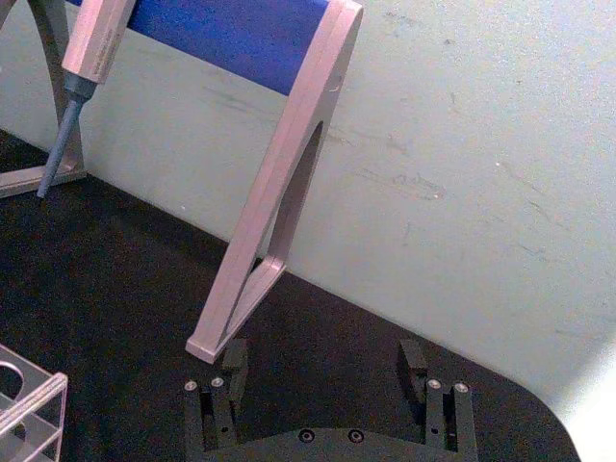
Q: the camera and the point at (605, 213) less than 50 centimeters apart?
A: yes
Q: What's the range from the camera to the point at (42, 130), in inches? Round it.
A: approx. 19 inches
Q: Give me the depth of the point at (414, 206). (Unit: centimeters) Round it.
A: approx. 39 centimeters
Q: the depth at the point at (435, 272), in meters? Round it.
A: approx. 0.41 meters
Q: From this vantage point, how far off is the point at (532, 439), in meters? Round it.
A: approx. 0.35 meters
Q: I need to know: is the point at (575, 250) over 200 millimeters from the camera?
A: yes
